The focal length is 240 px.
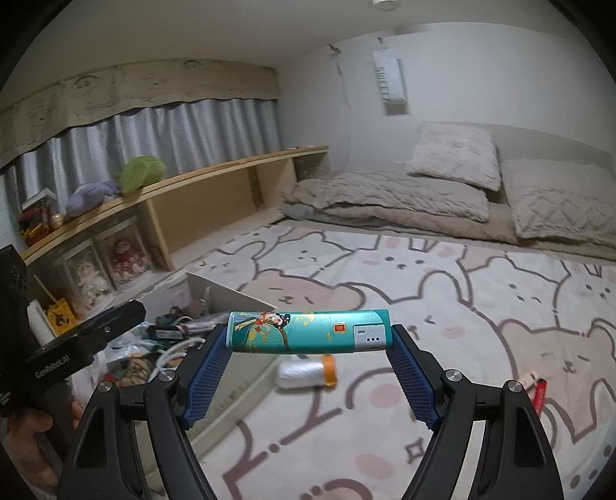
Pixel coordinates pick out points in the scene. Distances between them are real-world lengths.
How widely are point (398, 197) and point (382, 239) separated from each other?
0.189m

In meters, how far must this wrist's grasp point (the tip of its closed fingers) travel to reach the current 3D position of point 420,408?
0.074

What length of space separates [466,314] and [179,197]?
1.065 meters

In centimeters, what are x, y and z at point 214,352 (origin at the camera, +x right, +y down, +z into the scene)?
(-4.0, 3.7, 8.9)

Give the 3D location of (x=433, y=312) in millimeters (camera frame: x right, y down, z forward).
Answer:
(232, 90, 400)

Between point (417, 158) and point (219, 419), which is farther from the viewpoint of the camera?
point (417, 158)

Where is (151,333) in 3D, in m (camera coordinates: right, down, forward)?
(-0.255, 0.110, 0.308)

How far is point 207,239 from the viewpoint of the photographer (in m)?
0.933

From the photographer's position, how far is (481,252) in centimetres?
52.9

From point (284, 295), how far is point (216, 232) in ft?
2.074

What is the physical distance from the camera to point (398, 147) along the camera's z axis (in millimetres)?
1047

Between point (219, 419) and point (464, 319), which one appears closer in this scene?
point (219, 419)

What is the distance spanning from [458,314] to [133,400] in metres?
0.468

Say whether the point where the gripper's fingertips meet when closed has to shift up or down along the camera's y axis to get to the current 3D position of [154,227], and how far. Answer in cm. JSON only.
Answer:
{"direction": "up", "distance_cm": 14.8}

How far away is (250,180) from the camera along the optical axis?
1185 millimetres

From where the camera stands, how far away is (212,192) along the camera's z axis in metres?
1.013

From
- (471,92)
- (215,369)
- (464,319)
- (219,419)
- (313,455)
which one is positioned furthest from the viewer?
(471,92)

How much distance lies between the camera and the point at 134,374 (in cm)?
23.1

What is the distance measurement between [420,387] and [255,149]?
1.386 m

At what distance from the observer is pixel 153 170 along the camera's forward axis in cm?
54.6

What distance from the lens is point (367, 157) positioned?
117.4 centimetres

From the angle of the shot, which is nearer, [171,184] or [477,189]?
[171,184]

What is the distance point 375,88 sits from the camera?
936mm

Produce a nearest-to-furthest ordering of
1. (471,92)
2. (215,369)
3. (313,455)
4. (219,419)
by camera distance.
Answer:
(215,369) → (313,455) → (219,419) → (471,92)

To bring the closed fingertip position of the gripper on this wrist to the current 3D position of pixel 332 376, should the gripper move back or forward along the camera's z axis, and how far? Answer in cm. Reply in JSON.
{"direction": "forward", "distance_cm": 16.9}

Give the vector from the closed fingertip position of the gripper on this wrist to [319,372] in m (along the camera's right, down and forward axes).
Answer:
(0.011, 0.111, 0.171)

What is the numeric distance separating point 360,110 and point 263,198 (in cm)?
72.1
